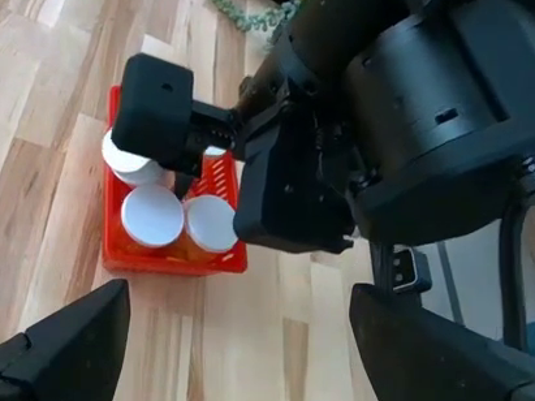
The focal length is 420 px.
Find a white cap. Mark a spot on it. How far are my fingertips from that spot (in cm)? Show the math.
Where the fingertips would meet: at (247, 305), depth ≈ 11.0 cm
White cap: at (151, 207), depth ≈ 29.8 cm
Ahead = object depth - fingertip depth = 29.8 - 11.0 = 18.8 cm
Right of the fingertips ≈ -5.0 cm
Down from the fingertips ≈ -3.6 cm
Distance = sqrt(ahead^2 + right^2 + down^2) = sqrt(18.8^2 + (-5.0)^2 + (-3.6)^2) = 19.8 cm
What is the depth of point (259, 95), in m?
0.224
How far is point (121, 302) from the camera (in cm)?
10.2
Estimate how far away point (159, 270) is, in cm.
32.8
